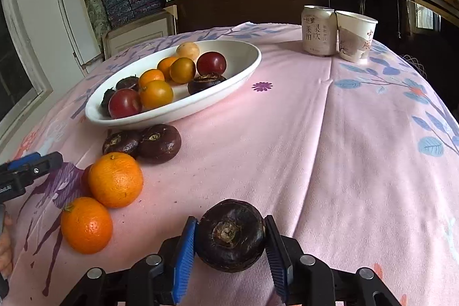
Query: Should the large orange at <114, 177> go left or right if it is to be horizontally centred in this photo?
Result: right
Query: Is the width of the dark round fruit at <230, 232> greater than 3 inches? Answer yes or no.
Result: no
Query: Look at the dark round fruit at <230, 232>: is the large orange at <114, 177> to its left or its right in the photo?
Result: left
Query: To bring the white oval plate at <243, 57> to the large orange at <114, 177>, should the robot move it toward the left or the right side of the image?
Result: left
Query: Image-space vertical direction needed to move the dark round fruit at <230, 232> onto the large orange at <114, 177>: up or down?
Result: up
